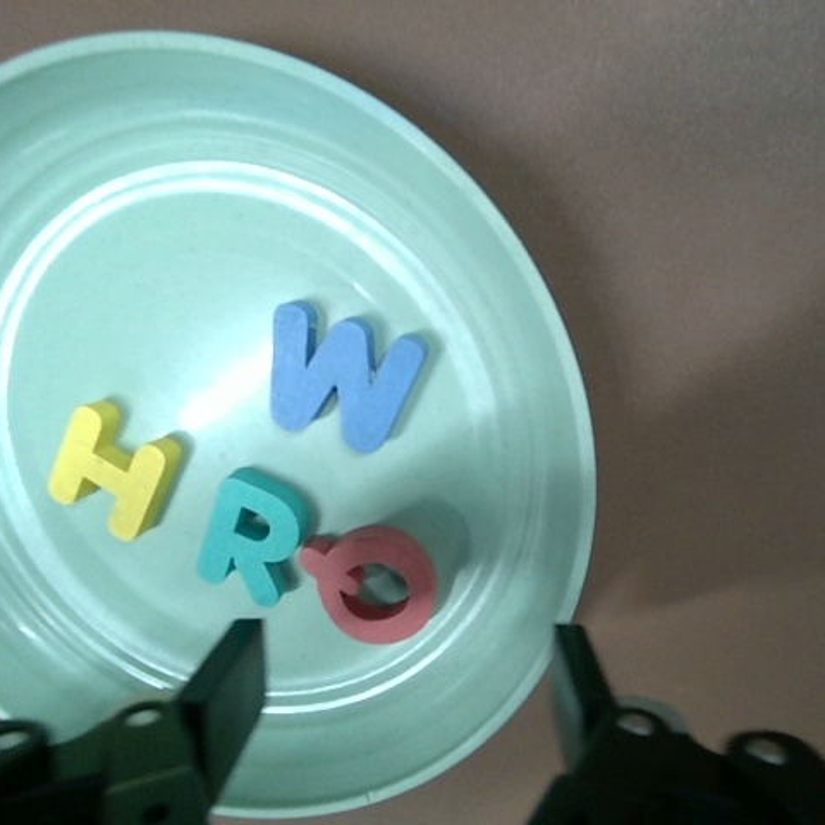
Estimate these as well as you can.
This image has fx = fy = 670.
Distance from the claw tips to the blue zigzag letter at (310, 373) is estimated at three inches.
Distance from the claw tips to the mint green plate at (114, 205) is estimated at six inches.
